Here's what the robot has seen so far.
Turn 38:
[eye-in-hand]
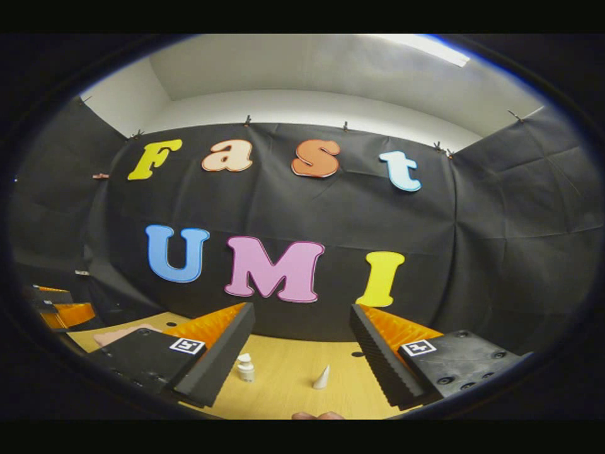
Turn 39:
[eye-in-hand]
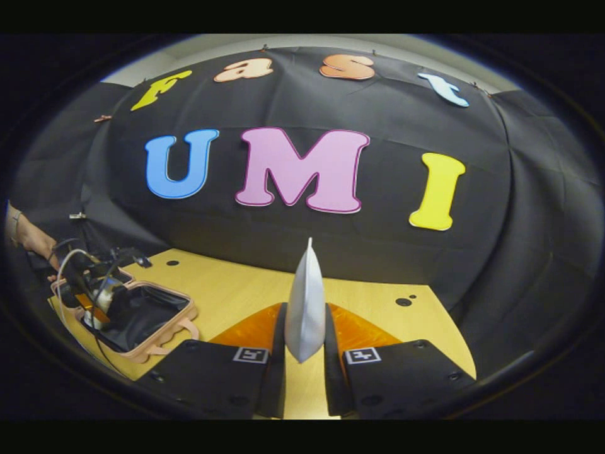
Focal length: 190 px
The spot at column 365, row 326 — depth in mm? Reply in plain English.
It's about 97 millimeters away.
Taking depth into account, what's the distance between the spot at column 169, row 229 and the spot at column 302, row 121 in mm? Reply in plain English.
approx 731 millimeters
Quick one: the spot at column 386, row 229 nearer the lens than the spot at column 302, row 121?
No.
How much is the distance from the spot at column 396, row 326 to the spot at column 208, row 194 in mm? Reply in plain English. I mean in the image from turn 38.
About 828 millimeters apart.
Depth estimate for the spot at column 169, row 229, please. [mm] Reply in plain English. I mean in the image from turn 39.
The spot at column 169, row 229 sits about 698 millimeters away.
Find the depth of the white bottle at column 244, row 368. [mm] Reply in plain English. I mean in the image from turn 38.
That's 368 millimeters.
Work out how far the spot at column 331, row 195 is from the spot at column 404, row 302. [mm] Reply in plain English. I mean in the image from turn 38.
The distance is about 625 millimeters.
